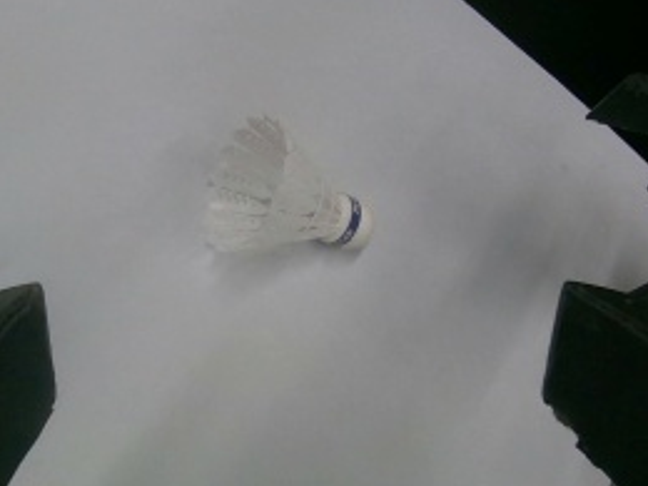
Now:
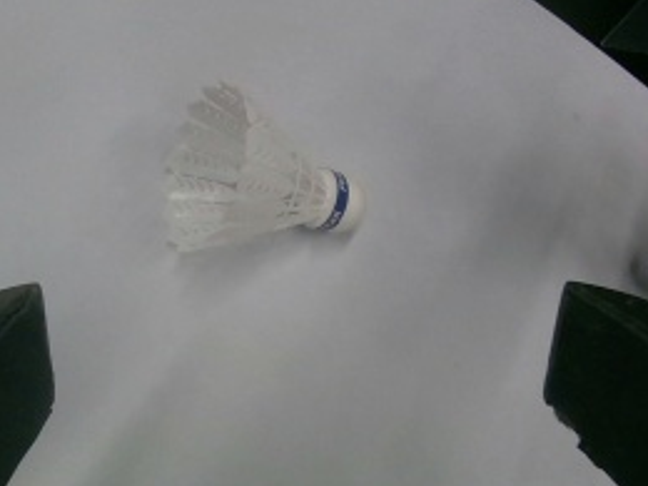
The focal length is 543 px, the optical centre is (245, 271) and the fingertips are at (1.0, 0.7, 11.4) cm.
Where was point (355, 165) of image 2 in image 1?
[369, 194]
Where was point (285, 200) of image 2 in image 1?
[308, 217]
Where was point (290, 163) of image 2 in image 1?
[315, 186]
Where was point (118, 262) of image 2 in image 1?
[163, 257]
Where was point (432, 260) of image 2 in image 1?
[430, 281]
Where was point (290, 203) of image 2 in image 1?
[312, 219]
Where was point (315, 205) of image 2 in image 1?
[332, 223]
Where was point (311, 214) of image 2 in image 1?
[328, 230]
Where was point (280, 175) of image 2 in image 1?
[307, 196]
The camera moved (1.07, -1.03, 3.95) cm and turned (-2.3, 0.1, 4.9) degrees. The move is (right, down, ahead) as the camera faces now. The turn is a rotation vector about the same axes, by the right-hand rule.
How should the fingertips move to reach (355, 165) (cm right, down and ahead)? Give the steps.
Same point in image 1: (369, 194)
Lens distortion: small
With the camera's turn undone = (369, 194) rotated by (2.3, -0.1, -4.9) degrees = (361, 161)
Disparity in x = 361 - 355 = 6 px, too small to triangulate
Estimated depth ≈ 26.6 cm
Right of the camera = (x - centre x) × depth / focal length = (355 - 245) × 26.6 / 543 = 5.4 cm
Down from the camera = (y - centre y) × depth / focal length = (165 - 271) × 26.6 / 543 = -5.2 cm
From the fingertips = (right, down, depth) - fingertips = (5.4, -5.2, 26.6) - (1.0, 0.7, 11.4) = (4.4, -5.9, 15.2) cm
Between the fingers? no
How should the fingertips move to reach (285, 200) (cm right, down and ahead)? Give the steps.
Same point in image 1: (308, 217)
Lens distortion: small
With the camera's turn undone = (308, 217) rotated by (2.3, -0.1, -4.9) degrees = (302, 190)
Disparity in x = 302 - 285 = 17 px
Pixels from centre = 302 - 245 = 57 px
Depth = (focal length × move right - pixels from centre × move ahead) / disparity = (543 × 1.07 - 57 × 3.95) / 17 = (581.01 - 225.15) / 17 = 355.86 / 17 = 20.9 cm
Right of the camera = (x - centre x) × depth / focal length = (285 - 245) × 20.9 / 543 = 1.5 cm
Down from the camera = (y - centre y) × depth / focal length = (200 - 271) × 20.9 / 543 = -2.7 cm
From the fingertips = (right, down, depth) - fingertips = (1.5, -2.7, 20.9) - (1.0, 0.7, 11.4) = (0.5, -3.4, 9.5) cm
Between the fingers? no
